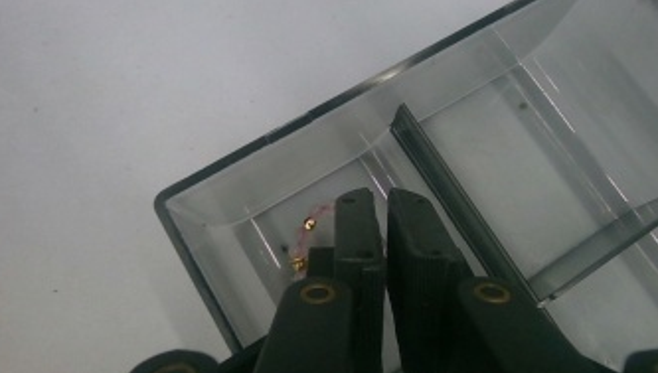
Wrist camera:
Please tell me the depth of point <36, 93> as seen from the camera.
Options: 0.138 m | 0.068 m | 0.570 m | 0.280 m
0.138 m
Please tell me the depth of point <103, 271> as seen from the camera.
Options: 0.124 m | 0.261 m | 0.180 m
0.124 m
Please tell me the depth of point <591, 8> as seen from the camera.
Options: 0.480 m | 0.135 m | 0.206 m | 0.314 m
0.135 m
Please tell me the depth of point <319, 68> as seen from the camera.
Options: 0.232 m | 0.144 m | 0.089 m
0.144 m
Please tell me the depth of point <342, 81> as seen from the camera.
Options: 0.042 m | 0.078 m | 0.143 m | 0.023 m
0.143 m
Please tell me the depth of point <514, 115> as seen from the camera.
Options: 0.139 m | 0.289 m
0.139 m
